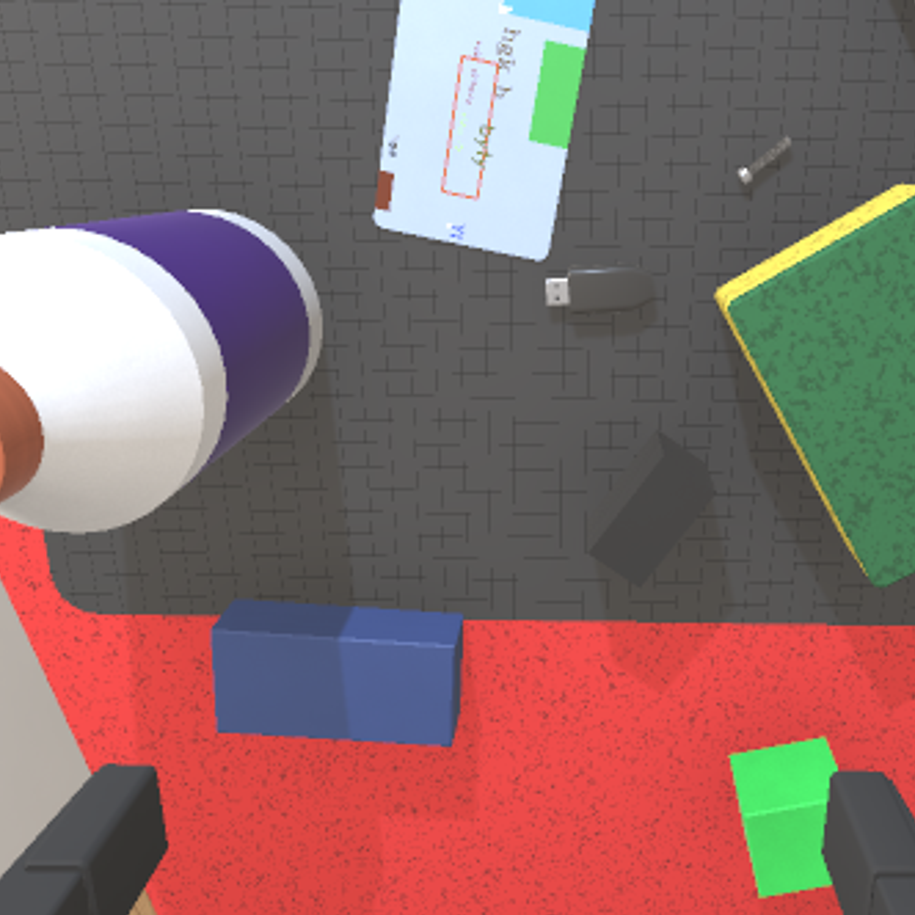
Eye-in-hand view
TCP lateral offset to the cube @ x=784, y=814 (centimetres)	right: 8.1
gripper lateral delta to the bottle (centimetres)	left: 8.5
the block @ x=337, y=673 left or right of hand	left
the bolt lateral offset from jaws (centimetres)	right: 6.7
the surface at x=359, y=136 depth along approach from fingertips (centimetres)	18.4
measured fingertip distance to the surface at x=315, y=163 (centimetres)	21.6
